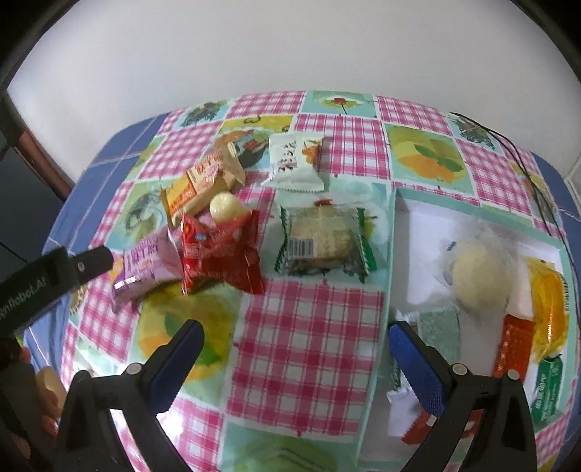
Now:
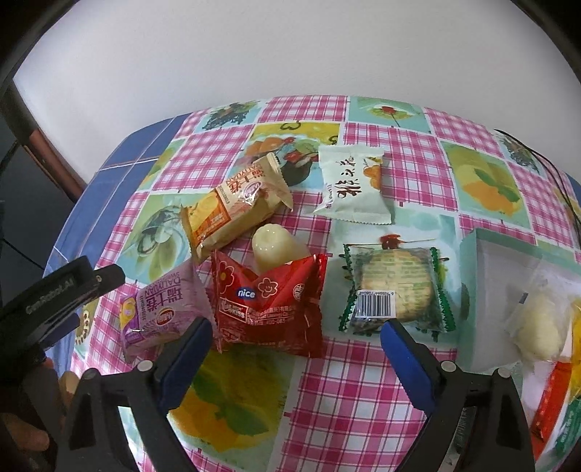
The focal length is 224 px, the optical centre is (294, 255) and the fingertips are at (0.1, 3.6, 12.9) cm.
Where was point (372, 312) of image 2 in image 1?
[297, 253]
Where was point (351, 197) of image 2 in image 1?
[289, 171]
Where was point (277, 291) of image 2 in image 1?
[222, 235]
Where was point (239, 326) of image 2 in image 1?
[195, 262]
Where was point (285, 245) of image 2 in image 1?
[232, 207]
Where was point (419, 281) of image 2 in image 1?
[338, 229]
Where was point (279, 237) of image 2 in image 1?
[228, 201]
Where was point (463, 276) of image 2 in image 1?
[388, 229]
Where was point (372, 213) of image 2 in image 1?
[307, 183]
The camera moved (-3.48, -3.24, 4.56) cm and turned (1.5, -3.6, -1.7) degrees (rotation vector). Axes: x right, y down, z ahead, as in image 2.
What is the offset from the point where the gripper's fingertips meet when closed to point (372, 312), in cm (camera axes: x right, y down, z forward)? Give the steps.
In image 1: (297, 253)
Lens distortion: small
Without the rotation = (297, 253) rotated by (-1.5, 3.6, 1.7) degrees = (311, 259)
Parallax in x = 311 - 372 = -61 px
Pixels from centre = 311 - 294 = 17 px
Depth = (focal length * move right - pixels from centre * move ahead) / parallax = (224 * (-3.48) - 17 * 4.56) / (-61) = (-779.52 - 77.52) / (-61) = -857.04 / (-61) = 14.0 cm
Right of the camera ~ 5.2 cm
Down from the camera ~ 3.8 cm
From the fingertips = (right, down, depth) - fingertips = (5.2, 3.8, 14.0) - (0.1, 3.6, 12.9) = (5.1, 0.2, 1.1) cm
Is that point where the fingertips would close? no
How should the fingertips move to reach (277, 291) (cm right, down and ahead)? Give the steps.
In image 1: (222, 235)
Lens distortion: small
Without the rotation = (222, 235) rotated by (-1.5, 3.6, 1.7) degrees = (238, 239)
Parallax in y = 239 - 291 = -52 px
Pixels from centre = 239 - 255 = -16 px
Depth = (focal length * move down - pixels from centre * move ahead) / parallax = (224 * (-3.24) - (-16) * 4.56) / (-52) = (-725.76 - (-72.96)) / (-52) = -652.8 / (-52) = 12.6 cm
Right of the camera = (x - centre x) * depth / focal length = (277 - 294) * 12.6 / 224 = -1.0 cm
Down from the camera = (y - centre y) * depth / focal length = (291 - 255) * 12.6 / 224 = 2.0 cm
From the fingertips = (right, down, depth) - fingertips = (-1.0, 2.0, 12.6) - (0.1, 3.6, 12.9) = (-1.1, -1.6, -0.3) cm
Is that point where the fingertips would close? maybe
